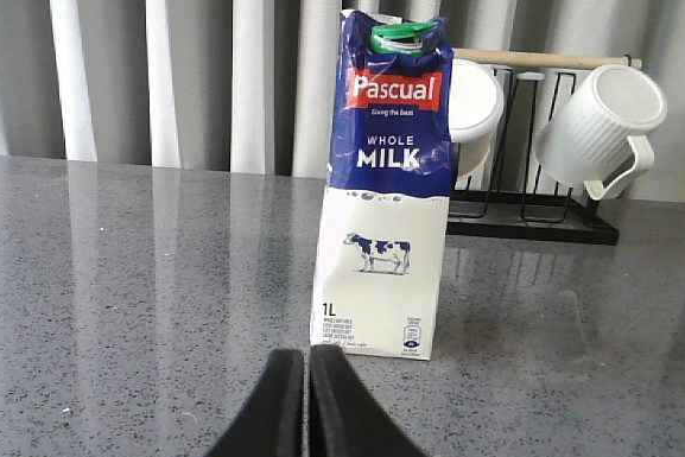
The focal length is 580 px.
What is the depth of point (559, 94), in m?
0.63
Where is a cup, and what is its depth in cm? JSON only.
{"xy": [476, 96], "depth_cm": 52.8}
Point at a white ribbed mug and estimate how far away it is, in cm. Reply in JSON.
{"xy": [603, 126], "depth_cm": 52.4}
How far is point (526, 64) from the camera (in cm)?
58.9
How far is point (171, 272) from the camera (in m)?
0.47
